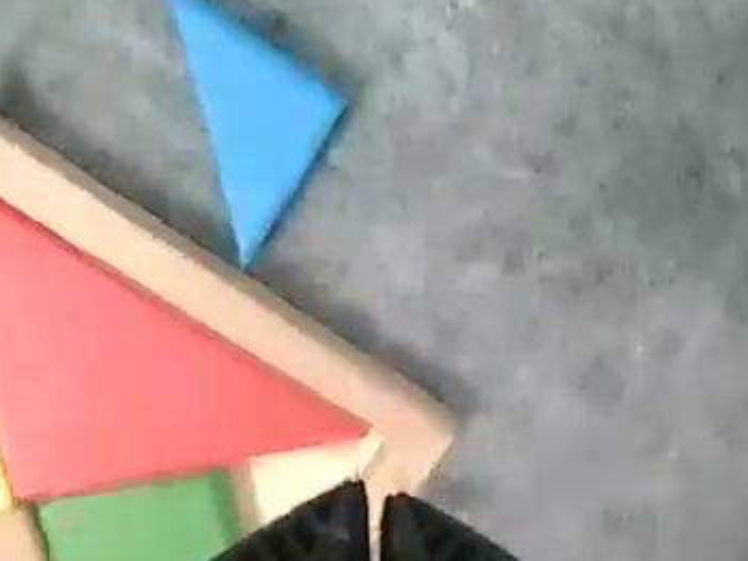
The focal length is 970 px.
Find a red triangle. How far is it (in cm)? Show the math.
Location: (106, 390)
Opposite edges: (9, 479), (131, 282)
Span in pixels = √((131 - 9)² + (479 - 282)²) = 232 px
Actual span ≈ 4.7 cm
Depth = focal length · actual span / span in pixels = 970 · 4.7 / 232 = 19.7 cm
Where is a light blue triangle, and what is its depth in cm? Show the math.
Location: (271, 117)
Opposite edges: (206, 124), (333, 90)
Span in pixels = √((333 - 206)² + (124 - 90)²) = 131 px
Actual span ≈ 2.3 cm
Depth = focal length · actual span / span in pixels = 970 · 2.3 / 131 = 17.0 cm
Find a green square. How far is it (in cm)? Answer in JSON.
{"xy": [130, 542], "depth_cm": 19.5}
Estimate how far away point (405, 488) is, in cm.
19.3
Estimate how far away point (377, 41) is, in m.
0.18
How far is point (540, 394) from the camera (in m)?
0.20
